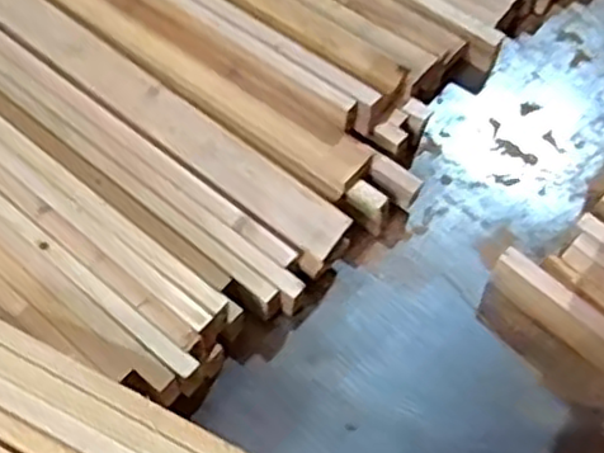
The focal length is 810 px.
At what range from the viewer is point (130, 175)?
31.50 inches

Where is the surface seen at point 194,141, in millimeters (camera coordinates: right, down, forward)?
(-107, -84, 802)

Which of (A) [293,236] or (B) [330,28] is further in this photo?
(B) [330,28]

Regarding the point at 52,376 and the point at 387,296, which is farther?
the point at 387,296

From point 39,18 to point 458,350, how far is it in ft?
1.87

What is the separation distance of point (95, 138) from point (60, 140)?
0.04m

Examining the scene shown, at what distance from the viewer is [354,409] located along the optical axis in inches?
29.23

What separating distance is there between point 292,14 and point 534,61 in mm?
282

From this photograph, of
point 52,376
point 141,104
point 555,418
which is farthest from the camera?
point 141,104

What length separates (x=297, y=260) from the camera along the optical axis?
30.14 inches

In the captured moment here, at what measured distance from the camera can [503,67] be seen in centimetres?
91.7

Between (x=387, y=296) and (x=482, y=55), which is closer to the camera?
(x=387, y=296)

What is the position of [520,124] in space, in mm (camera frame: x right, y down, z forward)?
(232, -108, 888)

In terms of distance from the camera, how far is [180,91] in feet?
2.74

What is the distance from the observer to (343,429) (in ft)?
2.40

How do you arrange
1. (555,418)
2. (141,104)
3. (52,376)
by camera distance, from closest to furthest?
(52,376)
(555,418)
(141,104)

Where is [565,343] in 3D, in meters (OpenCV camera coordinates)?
(0.240, 0.107, 0.770)

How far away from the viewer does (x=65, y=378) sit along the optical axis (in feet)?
1.95

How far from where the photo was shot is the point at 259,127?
80.8 cm

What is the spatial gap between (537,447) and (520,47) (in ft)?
1.47

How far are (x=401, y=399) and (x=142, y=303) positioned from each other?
251 millimetres

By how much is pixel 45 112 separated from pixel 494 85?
485mm

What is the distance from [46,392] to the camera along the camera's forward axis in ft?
1.93
